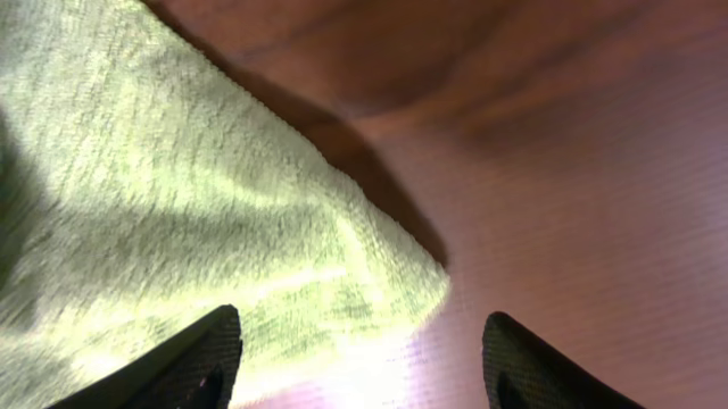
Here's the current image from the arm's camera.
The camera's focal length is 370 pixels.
What's the camera depth reading for the spot at pixel (43, 159) (inches)? No need to be exact.
=> 6 in
I'd like to know which is nearer the camera: the spot at pixel (702, 80) or the spot at pixel (112, 335).
=> the spot at pixel (702, 80)
Find the cloth. Give the pixel, then the depth in inches.
=> (171, 205), 5 in
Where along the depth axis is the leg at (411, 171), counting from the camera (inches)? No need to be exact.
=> I don't see the leg anywhere in the frame.
